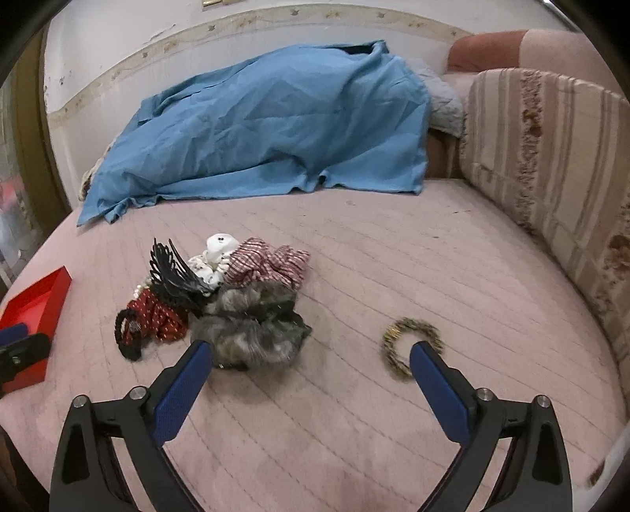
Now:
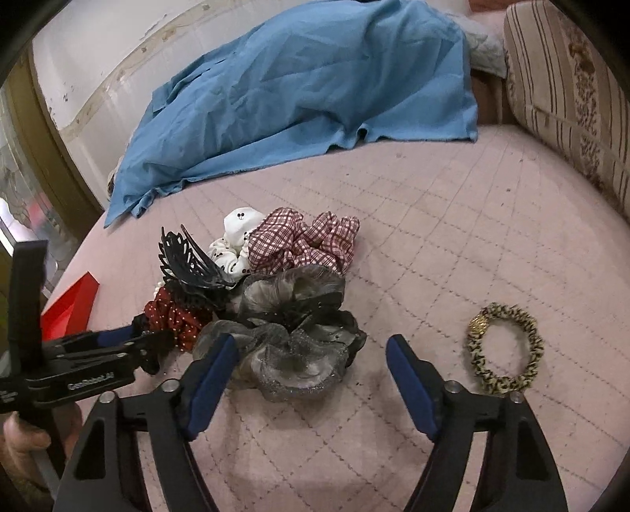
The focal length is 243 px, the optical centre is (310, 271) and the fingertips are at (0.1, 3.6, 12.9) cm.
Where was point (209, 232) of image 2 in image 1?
[183, 248]
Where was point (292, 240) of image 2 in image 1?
[260, 263]
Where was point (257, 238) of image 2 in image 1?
[235, 259]
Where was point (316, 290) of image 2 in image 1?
[276, 299]
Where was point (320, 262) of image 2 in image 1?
[279, 281]
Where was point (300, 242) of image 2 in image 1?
[265, 265]
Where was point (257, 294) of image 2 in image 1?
[231, 298]
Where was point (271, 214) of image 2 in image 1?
[245, 242]
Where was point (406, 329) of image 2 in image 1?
[339, 333]
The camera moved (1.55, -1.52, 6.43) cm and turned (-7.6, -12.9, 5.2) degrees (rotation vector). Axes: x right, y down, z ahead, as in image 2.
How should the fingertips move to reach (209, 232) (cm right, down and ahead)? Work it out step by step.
Match in image 1: (183, 248)
Lens distortion: too large to triangulate
Depth by eye ≈ 30.5 cm
Right of the camera ≈ -13.7 cm
Down from the camera ≈ -5.3 cm
Offset = (right, down, depth) - fingertips = (-13.7, -5.3, 30.5) - (0.1, 3.6, 12.9) = (-13.8, -8.9, 17.6) cm
Between the fingers? no
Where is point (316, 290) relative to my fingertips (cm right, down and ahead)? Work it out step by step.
Match in image 1: (276, 299)
Lens distortion: small
Without the rotation = (276, 299) rotated by (7.6, 12.9, -5.2) degrees = (332, 267)
Shift in y = 267 - 290 = -23 px
Pixels from centre = 267 - 271 = -4 px
Depth = (focal length * move down - pixels from centre * move ahead) / shift = (243 * (-1.52) - (-4) * 6.43) / (-23) = (-369.36 - (-25.72)) / (-23) = -343.64 / (-23) = 14.9 cm
Right of the camera = (x - centre x) * depth / focal length = (316 - 310) * 14.9 / 243 = 0.4 cm
Down from the camera = (y - centre y) * depth / focal length = (290 - 271) * 14.9 / 243 = 1.2 cm
Offset = (right, down, depth) - fingertips = (0.4, 1.2, 14.9) - (0.1, 3.6, 12.9) = (0.3, -2.4, 2.0) cm
Between the fingers? no
